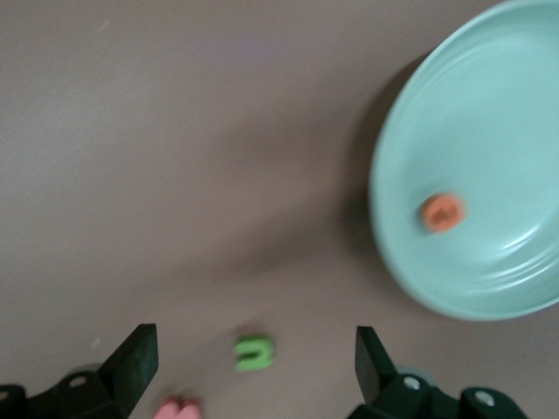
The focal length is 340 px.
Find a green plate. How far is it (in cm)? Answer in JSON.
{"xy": [489, 114], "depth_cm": 21.5}
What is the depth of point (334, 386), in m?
0.26
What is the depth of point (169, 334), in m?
0.23
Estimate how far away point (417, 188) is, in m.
0.22
